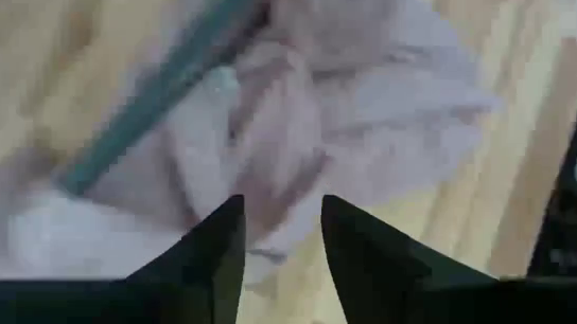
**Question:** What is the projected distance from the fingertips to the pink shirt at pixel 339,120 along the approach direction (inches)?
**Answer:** It's 11.5 in.

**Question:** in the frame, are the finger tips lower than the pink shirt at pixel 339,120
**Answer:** Yes.

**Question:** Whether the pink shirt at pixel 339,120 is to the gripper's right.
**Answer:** yes

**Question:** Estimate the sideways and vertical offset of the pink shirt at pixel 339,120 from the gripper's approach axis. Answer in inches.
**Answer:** The gripper should go 3.4 in right and 1.7 in down.

